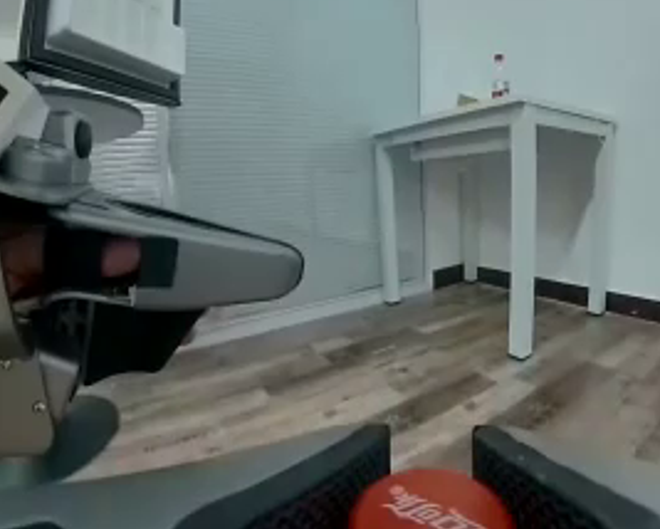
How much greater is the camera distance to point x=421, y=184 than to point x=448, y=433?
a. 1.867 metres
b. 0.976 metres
b. 0.976 metres
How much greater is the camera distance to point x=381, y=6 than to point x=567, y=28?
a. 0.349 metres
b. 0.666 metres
a. 0.349 metres
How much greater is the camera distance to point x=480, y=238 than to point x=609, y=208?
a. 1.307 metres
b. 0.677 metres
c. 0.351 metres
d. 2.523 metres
b. 0.677 metres
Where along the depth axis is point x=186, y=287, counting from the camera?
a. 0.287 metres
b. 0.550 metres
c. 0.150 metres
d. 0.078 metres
c. 0.150 metres
